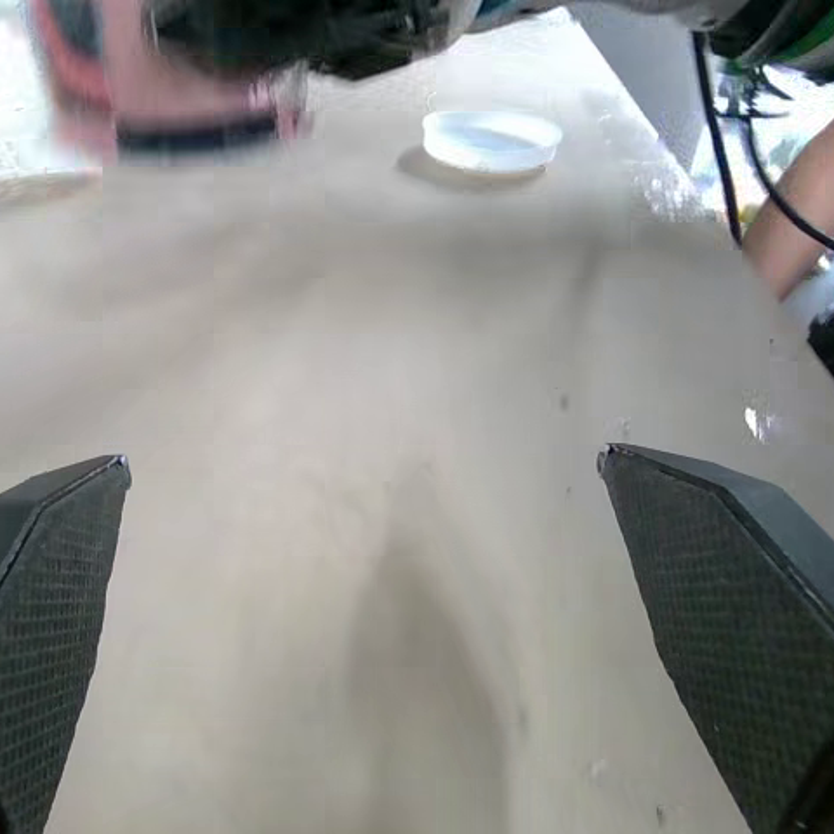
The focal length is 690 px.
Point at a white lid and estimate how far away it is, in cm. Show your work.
Location: (473, 139)
Opposite edges: (424, 142), (558, 142)
Size in pixels = 558 - 424 = 134 px
Physical size ≈ 6.5 cm
Depth = focal length * physical size / size in pixels = 690 * 6.5 / 134 = 33.5 cm
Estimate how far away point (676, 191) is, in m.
0.30
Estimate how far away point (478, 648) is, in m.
0.13
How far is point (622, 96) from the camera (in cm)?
41.2
